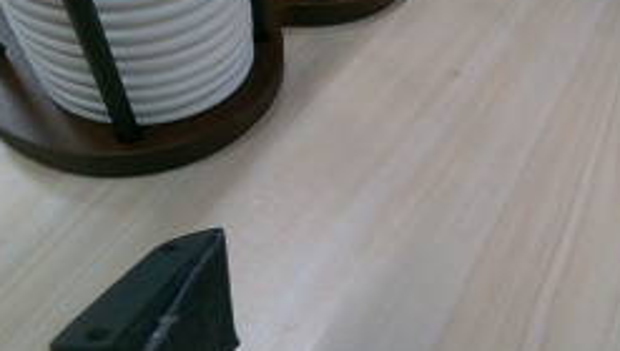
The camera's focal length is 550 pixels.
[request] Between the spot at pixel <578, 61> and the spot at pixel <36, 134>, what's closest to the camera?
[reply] spot at pixel <36, 134>
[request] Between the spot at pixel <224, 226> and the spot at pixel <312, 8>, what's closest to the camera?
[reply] spot at pixel <224, 226>
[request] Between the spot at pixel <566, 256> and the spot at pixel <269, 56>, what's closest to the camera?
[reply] spot at pixel <566, 256>
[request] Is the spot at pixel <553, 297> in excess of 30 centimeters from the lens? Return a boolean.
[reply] false
